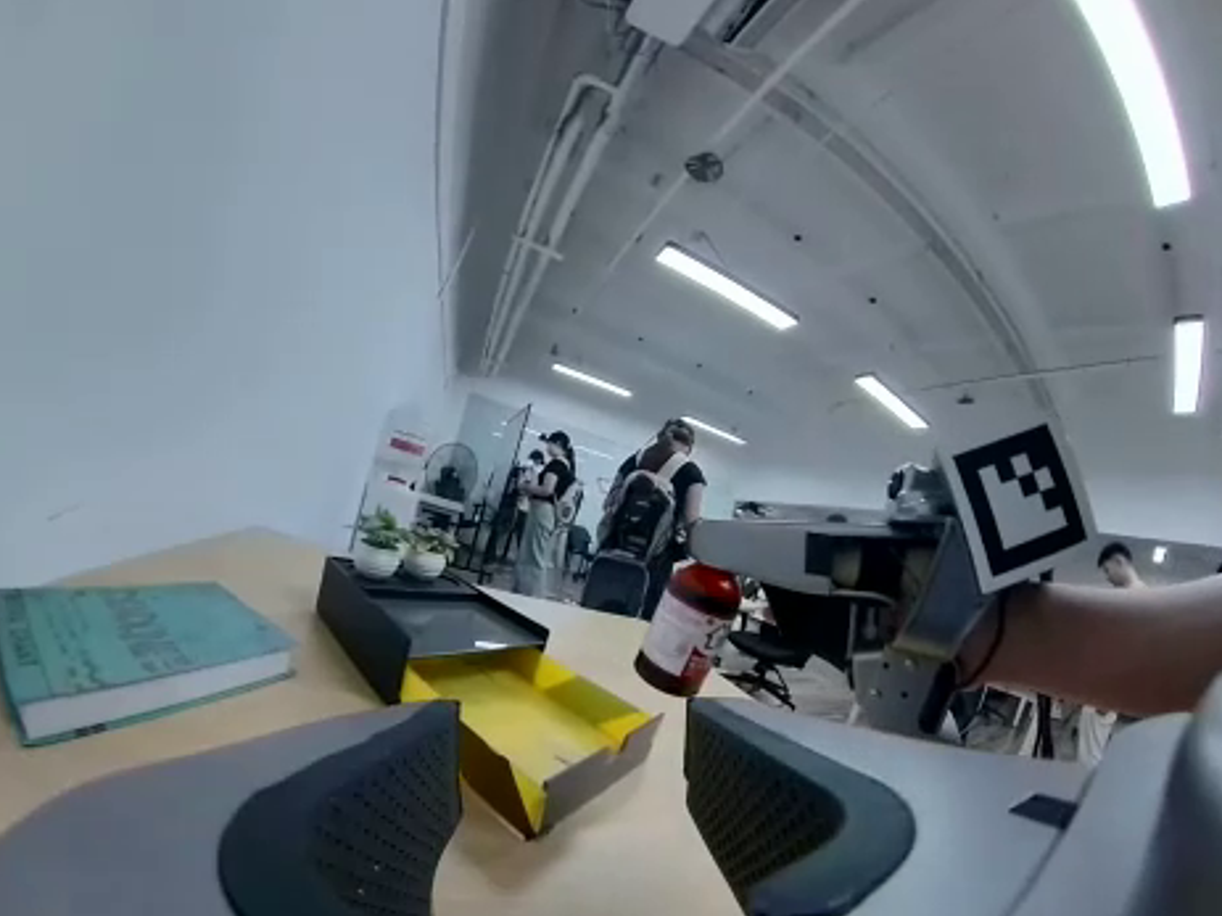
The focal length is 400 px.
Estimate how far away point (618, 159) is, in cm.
258.3
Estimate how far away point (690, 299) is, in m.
4.26
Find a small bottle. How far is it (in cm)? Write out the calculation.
Location: (700, 603)
Opposite edges: (655, 612), (719, 643)
Size in pixels = √((719 − 655)² + (643 − 612)²) = 71 px
Real size ≈ 4.1 cm
Depth = focal length × real size ÷ size in pixels = 400 × 4.1 ÷ 71 = 23.1 cm
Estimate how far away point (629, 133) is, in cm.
229.6
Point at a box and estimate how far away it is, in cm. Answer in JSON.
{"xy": [542, 737], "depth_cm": 37.5}
